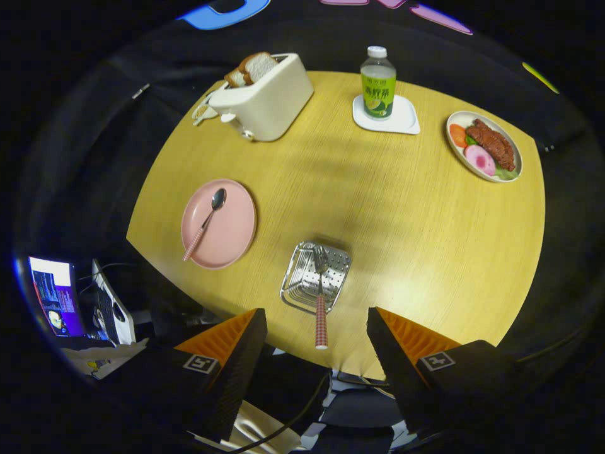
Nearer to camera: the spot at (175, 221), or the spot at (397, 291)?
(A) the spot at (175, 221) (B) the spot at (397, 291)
B
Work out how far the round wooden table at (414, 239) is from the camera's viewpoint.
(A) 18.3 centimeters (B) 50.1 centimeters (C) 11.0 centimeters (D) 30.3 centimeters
D
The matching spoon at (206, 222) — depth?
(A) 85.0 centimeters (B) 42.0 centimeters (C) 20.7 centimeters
B
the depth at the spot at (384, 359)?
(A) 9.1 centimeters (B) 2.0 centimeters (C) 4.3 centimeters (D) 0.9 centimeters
A
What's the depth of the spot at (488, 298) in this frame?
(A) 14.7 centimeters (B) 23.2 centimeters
B
